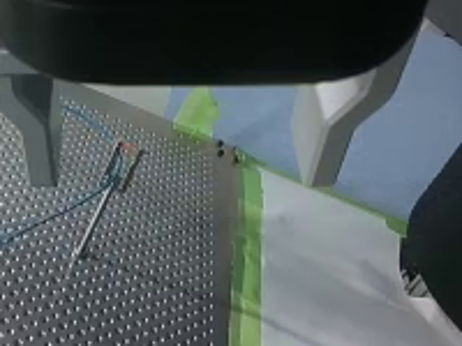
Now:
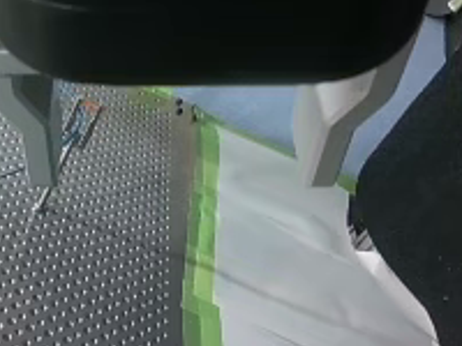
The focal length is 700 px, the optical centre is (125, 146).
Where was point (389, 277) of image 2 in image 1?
[446, 325]
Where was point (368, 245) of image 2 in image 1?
[422, 291]
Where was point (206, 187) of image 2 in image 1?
[250, 231]
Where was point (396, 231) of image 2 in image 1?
[452, 277]
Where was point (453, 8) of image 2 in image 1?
out of view
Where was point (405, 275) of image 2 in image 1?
out of view
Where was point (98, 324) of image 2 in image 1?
out of view
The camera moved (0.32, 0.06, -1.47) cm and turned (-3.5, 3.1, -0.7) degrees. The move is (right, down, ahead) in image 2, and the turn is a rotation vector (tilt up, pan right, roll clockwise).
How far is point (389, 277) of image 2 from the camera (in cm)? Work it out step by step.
In image 1: (446, 325)
Lens distortion: small
With the camera's turn undone = (446, 325) rotated by (3.5, -3.1, 0.7) degrees = (395, 280)
Shift in x = 395 - 389 = 6 px, too small to triangulate
Estimated depth ~ 108.8 cm
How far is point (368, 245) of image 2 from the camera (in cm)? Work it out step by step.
In image 1: (422, 291)
Lens distortion: small
With the camera's turn undone = (422, 291) rotated by (3.5, -3.1, 0.7) degrees = (374, 248)
Shift in x = 374 - 368 = 6 px, too small to triangulate
Estimated depth ~ 114.3 cm
